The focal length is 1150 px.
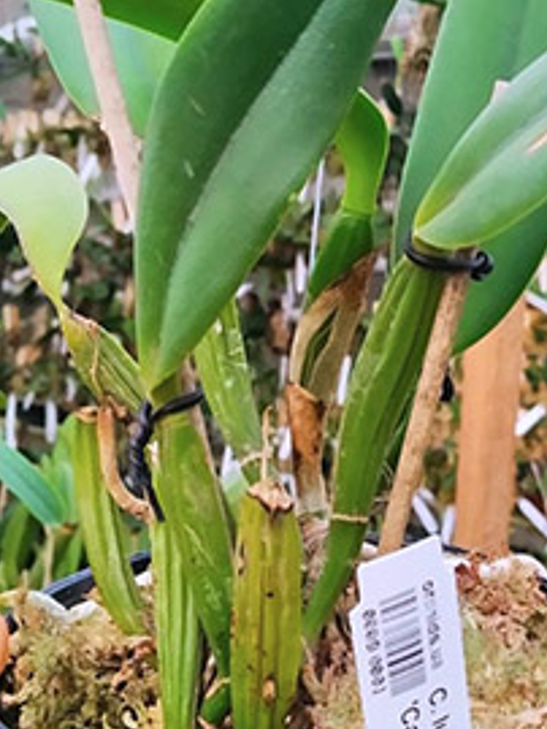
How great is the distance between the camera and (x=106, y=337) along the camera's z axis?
1.20ft

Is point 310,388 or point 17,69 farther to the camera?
point 17,69

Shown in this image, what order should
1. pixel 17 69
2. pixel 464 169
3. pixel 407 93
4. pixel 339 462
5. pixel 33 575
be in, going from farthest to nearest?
1. pixel 17 69
2. pixel 407 93
3. pixel 33 575
4. pixel 339 462
5. pixel 464 169

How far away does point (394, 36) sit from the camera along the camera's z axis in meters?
2.33

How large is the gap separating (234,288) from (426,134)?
0.32 feet

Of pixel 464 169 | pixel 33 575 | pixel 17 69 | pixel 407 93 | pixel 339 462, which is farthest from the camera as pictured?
pixel 17 69

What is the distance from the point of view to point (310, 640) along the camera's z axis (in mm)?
375

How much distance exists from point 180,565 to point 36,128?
2479 millimetres

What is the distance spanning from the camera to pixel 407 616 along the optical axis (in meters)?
0.30

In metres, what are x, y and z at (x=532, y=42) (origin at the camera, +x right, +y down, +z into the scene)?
(0.08, -0.10, 0.36)

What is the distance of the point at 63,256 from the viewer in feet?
1.20

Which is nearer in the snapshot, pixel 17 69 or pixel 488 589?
pixel 488 589

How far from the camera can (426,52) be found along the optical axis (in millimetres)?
1989

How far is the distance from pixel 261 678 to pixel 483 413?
58 cm

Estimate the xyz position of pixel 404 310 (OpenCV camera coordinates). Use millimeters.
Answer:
(39, -16, 335)

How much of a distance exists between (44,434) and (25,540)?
1341mm

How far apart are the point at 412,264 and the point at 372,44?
63 mm

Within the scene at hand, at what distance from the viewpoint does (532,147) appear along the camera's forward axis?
0.27 meters

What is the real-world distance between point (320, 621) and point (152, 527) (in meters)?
0.06

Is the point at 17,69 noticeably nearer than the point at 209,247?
No

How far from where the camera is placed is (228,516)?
0.40m

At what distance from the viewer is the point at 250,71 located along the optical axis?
0.30 m

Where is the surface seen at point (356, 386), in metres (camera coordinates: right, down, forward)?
(0.03, 0.01, 0.35)
